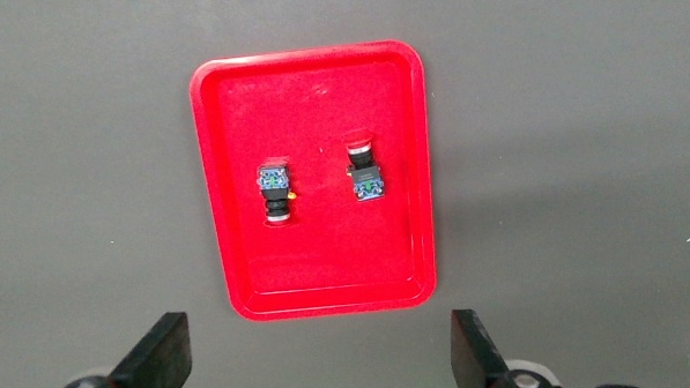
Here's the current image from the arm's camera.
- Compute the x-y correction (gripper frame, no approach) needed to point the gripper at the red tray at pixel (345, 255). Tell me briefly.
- Shift 0.1 in right and 3.3 in down.
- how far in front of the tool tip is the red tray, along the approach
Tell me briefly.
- 16.4 in from the fingertips.
